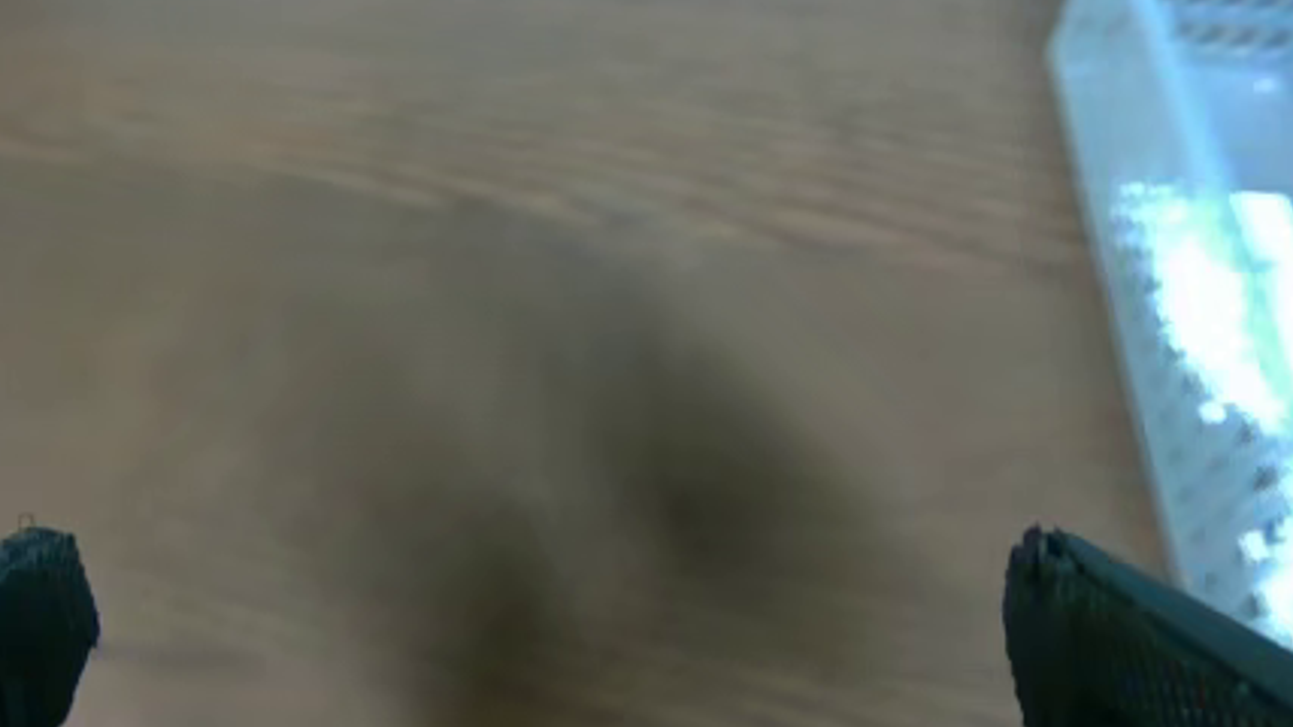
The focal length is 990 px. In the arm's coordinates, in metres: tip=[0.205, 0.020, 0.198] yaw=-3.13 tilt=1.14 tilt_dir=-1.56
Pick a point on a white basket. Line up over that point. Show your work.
White basket: pixel (1134, 146)
Spot straight below the gripper: below the image
Gap right in the image ≈ 0.214 m
Gap up in the image ≈ 0.217 m
Image right, in the arm's axes = (cos(yaw), sin(yaw)) = (cos(-3.13), sin(-3.13)) = (-1.000, -0.012)
Image up, in the arm's axes = (-sin(yaw), cos(yaw)) = (0.012, -1.000)
Move = gap right × image right + gap up × image up = 0.214 × (-1.000, -0.012) + 0.217 × (0.012, -1.000) = (-0.211, -0.220) m
Target = tip + move = (0.205, 0.020) + (-0.211, -0.220) = (-0.006, -0.200) m
Length of the move = √((-0.211)² + (-0.220)²) = 0.305 m
Lined up already (within 0.02 m)? 0.305 ≥ 0.02, so no
